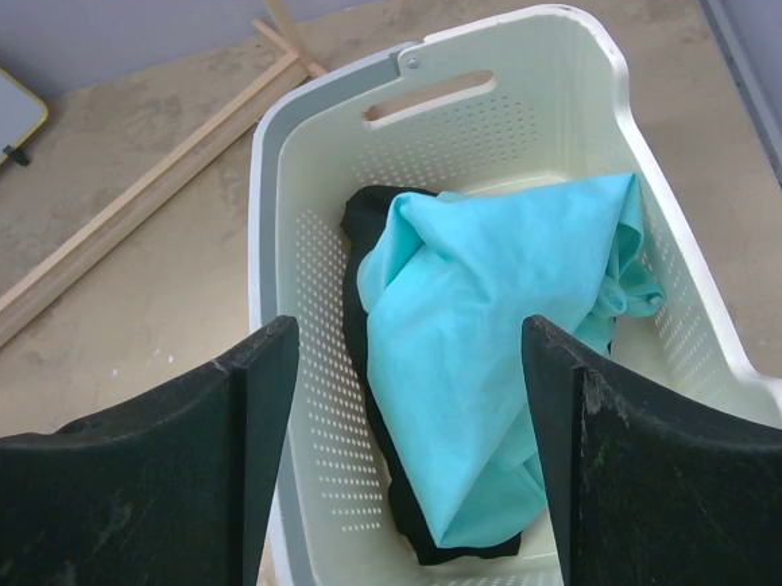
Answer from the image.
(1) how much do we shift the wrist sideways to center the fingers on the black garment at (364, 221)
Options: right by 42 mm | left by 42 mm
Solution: left by 42 mm
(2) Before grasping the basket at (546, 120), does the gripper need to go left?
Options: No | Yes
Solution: No
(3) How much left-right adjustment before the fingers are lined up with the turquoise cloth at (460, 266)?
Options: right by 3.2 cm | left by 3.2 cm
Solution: right by 3.2 cm
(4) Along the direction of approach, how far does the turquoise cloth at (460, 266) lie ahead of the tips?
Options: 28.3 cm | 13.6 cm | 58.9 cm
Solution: 13.6 cm
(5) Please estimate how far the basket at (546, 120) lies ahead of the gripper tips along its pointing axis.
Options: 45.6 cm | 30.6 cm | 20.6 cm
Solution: 30.6 cm
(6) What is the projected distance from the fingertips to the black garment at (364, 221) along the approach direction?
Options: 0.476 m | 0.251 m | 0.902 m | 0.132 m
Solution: 0.251 m
